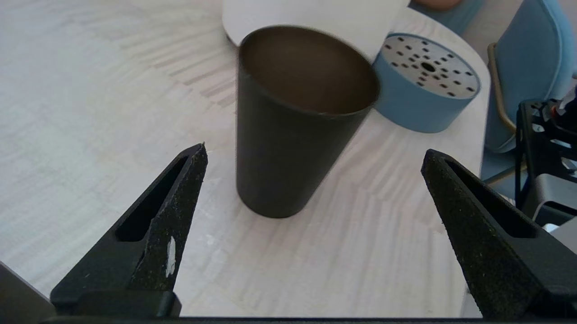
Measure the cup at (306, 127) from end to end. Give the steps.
Real size ≈ 12.6 cm
Edge pixels: (304, 206), (309, 28)
Apparent size = √((309 − 304)² + (206 − 28)²) = 178 px
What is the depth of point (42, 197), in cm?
20.5
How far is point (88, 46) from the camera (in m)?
0.320
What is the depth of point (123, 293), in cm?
6.5
